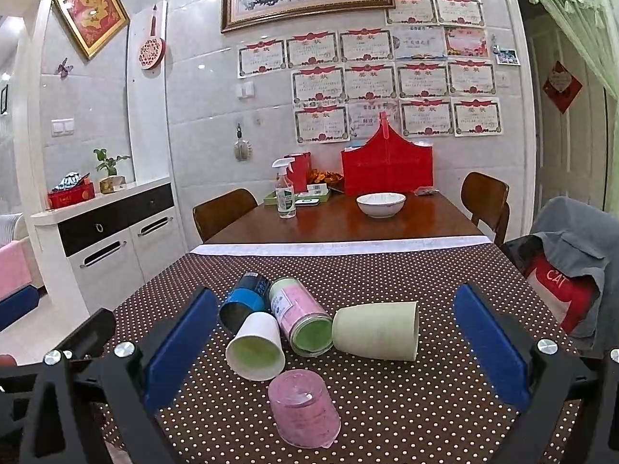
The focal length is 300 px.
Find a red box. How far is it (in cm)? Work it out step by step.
Location: (386, 169)
Opposite edges: (341, 156), (432, 151)
Span in pixels = √((432 - 341)² + (156 - 151)²) = 91 px
Actual span ≈ 41.9 cm
Distance from the camera = focal length · actual span / span in pixels = 300 · 41.9 / 91 = 138.1 cm
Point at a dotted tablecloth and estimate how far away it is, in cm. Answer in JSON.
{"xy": [406, 410], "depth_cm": 26.2}
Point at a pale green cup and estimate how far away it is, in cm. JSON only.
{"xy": [377, 329], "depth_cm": 33.2}
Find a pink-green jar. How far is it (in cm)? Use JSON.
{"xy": [302, 317], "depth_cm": 36.5}
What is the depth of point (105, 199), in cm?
110.8
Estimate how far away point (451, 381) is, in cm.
29.2
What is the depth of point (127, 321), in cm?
43.4
